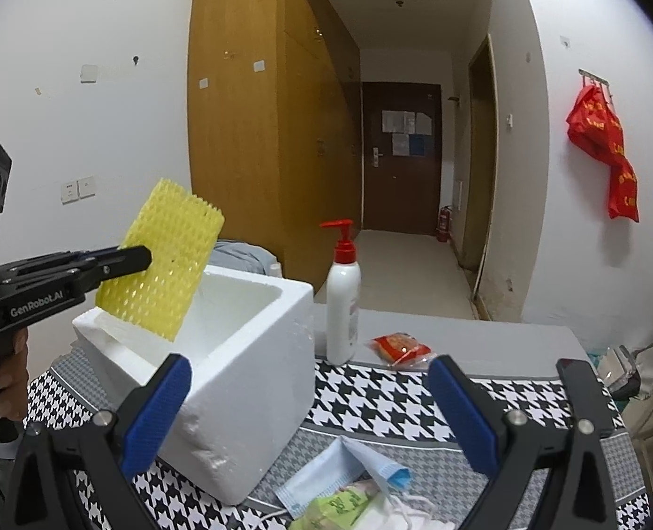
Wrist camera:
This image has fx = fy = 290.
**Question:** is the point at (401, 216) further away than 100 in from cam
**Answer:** yes

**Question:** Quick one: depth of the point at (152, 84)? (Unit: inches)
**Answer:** Approximately 41.7 in.

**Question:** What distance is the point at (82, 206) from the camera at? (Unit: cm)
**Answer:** It's about 85.7 cm away.

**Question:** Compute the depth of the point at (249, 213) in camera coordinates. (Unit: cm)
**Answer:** The depth is 149.8 cm.

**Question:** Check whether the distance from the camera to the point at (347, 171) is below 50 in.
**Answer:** no

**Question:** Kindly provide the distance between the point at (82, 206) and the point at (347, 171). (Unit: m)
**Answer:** Around 2.454 m.

